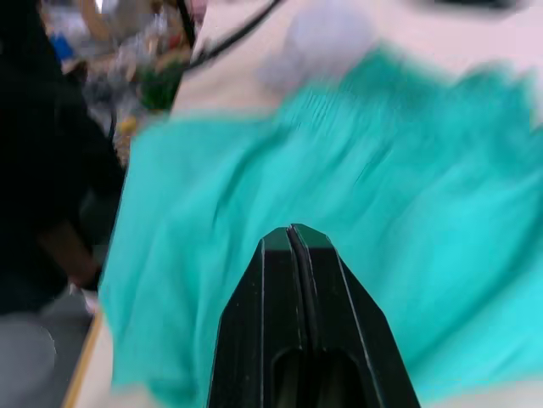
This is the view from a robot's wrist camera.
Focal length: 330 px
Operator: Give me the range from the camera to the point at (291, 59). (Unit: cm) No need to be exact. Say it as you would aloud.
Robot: thirty-four centimetres
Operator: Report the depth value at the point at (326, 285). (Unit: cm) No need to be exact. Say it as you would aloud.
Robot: seven centimetres
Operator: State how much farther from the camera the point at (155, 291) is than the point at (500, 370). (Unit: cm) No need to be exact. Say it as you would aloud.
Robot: three centimetres
